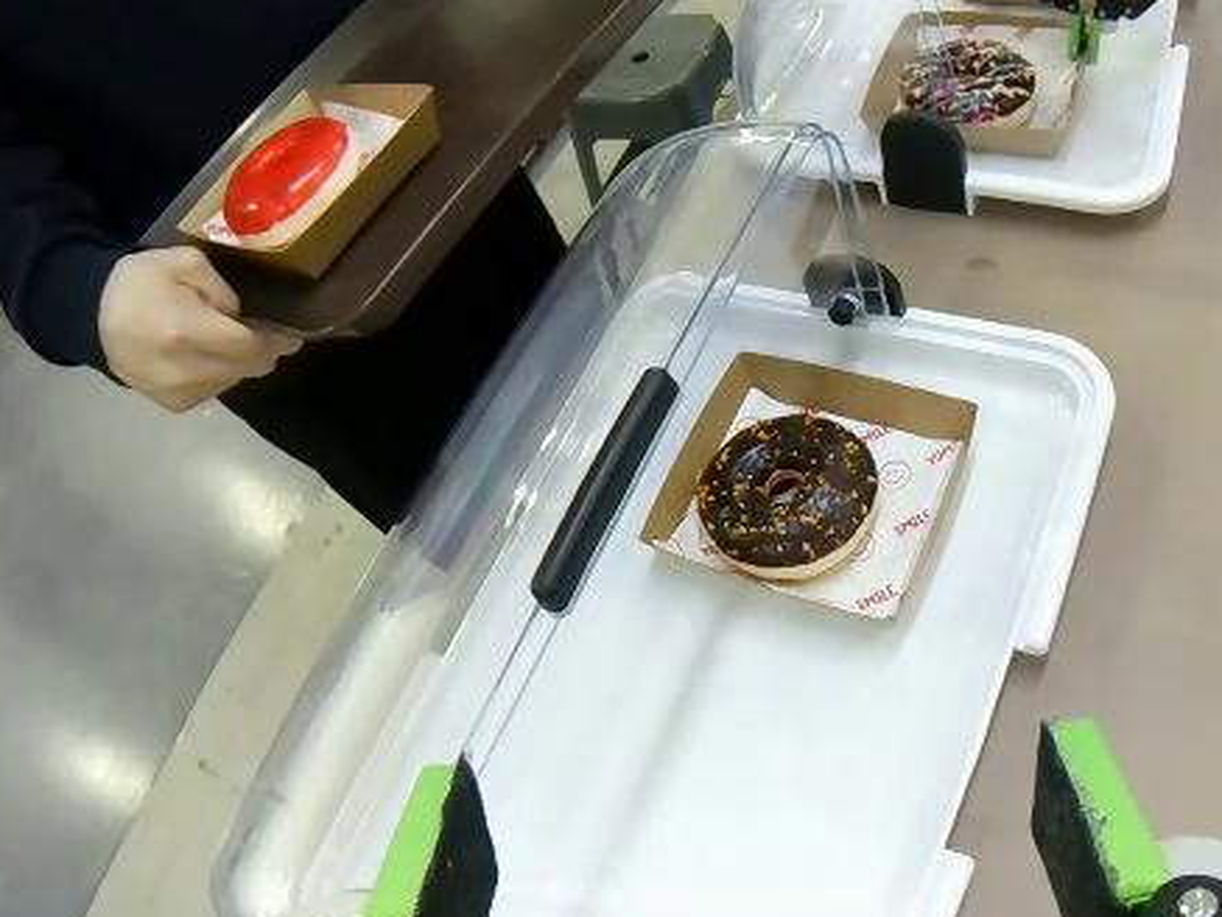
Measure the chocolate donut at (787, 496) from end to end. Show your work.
Real size ≈ 9.2 cm
Endpoints: (697, 496), (876, 496)
Apparent size = 876 - 697 = 179 px
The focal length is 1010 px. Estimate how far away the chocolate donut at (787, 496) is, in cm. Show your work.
Distance from the camera = focal length × real size / apparent size = 1010 × 9.2 / 179 = 51.9 cm
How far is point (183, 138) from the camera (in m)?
0.599
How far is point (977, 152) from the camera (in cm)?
64.4
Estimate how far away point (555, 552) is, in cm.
32.3
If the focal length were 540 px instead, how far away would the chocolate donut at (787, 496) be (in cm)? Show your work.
Distance from the camera = focal length × real size / apparent size = 540 × 9.2 / 179 = 27.8 cm
